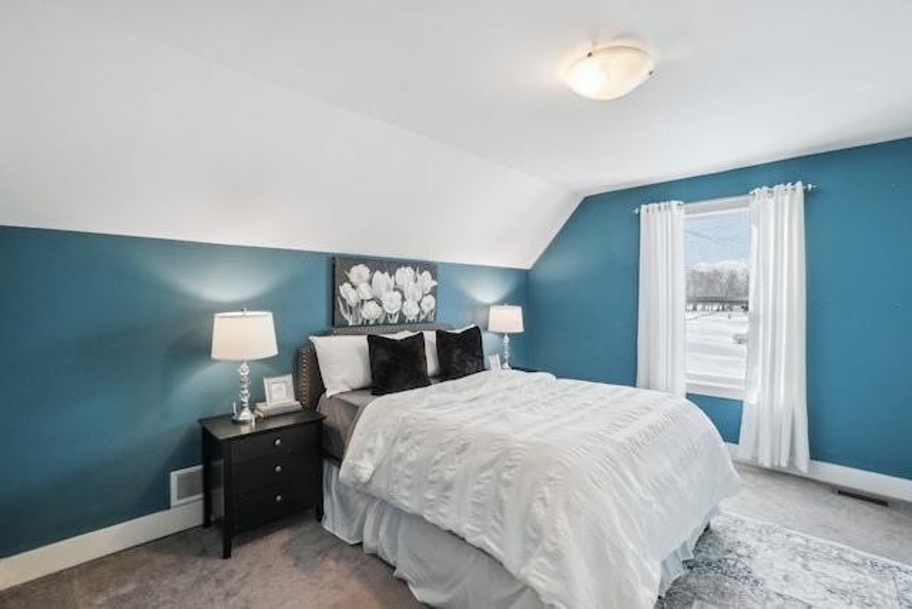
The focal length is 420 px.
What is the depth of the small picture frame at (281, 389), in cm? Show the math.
Edges: (264, 391), (294, 387)
Physical size: about 19.9 cm
Size in the image = sqrt((294 - 264)^2 + (391 - 387)^2) = 30 px
Distance = focal length * physical size / size in the image = 420 * 19.9 / 30 = 278.6 cm
